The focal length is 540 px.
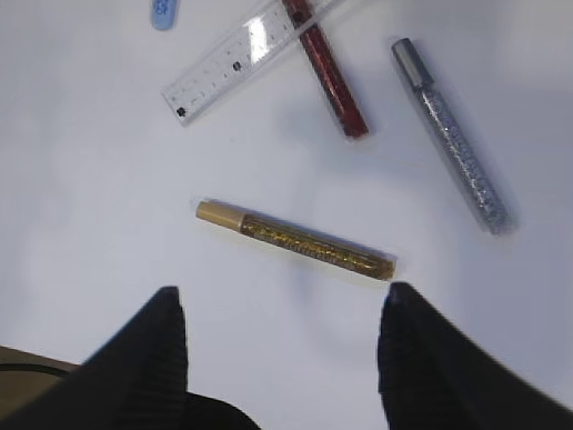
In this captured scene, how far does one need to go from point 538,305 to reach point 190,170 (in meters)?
0.230

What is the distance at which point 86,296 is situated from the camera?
1.258 ft

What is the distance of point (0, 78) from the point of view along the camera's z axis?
39.6 centimetres

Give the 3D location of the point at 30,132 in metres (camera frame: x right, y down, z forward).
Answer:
(-0.184, -0.059, 0.391)

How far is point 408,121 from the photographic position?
33.5 cm

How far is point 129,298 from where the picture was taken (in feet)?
1.235

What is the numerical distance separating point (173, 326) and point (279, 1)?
0.285 meters

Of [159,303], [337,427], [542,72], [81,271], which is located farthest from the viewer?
[81,271]

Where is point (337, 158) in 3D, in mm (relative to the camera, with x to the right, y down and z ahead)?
(32, -36, 345)

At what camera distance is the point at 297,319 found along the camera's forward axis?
0.352m

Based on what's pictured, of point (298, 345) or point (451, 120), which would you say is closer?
point (451, 120)

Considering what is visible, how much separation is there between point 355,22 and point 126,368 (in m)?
0.303

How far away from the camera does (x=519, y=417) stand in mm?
72

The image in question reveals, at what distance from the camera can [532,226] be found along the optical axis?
0.321 m

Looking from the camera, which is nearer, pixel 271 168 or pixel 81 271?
pixel 271 168

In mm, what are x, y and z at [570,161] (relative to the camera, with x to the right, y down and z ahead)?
(164, -31, 317)

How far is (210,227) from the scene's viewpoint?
363mm

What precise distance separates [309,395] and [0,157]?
27.4cm

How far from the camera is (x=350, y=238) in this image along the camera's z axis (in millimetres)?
344

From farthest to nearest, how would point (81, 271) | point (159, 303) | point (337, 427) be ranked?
point (81, 271)
point (337, 427)
point (159, 303)

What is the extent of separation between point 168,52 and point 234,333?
0.637ft

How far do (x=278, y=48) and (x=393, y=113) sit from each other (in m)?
0.085

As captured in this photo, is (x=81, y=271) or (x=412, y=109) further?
(x=81, y=271)
